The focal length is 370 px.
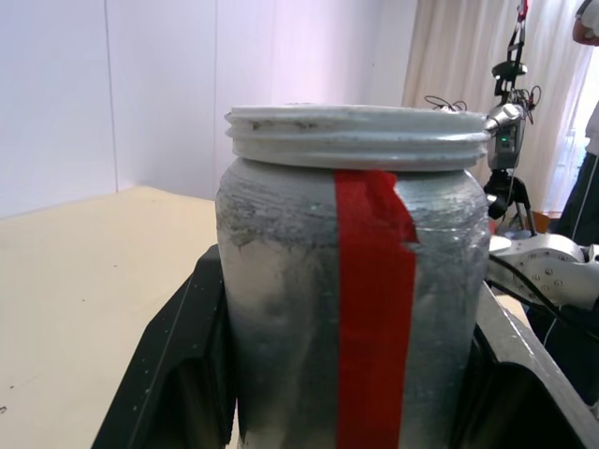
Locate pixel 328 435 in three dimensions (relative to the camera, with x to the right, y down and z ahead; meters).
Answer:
(0.005, 0.036, 0.062)

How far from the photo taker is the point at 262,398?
64 millimetres

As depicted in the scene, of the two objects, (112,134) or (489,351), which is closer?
(489,351)

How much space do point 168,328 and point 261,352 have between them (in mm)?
16

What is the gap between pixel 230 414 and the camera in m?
0.069

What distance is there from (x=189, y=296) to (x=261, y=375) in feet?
0.064

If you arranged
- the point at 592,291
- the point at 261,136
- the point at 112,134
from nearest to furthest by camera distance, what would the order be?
1. the point at 261,136
2. the point at 592,291
3. the point at 112,134

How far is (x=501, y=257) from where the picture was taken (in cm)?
33.4

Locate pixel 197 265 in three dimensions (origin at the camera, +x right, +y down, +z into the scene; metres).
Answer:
(-0.020, 0.008, 0.075)

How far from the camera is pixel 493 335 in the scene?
6.2 centimetres

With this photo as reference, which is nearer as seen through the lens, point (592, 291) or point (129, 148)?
point (592, 291)

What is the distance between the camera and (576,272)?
1.009 ft

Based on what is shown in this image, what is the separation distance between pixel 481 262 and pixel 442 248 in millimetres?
10

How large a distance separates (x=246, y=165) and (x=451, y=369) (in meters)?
0.049

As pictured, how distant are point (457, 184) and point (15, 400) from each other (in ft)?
1.067

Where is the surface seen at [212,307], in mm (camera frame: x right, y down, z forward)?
(-15, 14, 64)

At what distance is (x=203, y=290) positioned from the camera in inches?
2.69

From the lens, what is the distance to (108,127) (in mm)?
768

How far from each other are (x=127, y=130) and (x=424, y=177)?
87.1 cm

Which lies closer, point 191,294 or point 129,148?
point 191,294

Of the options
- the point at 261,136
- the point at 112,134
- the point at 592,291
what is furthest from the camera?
the point at 112,134

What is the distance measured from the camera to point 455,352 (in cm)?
6.0

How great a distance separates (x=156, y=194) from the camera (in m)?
0.832
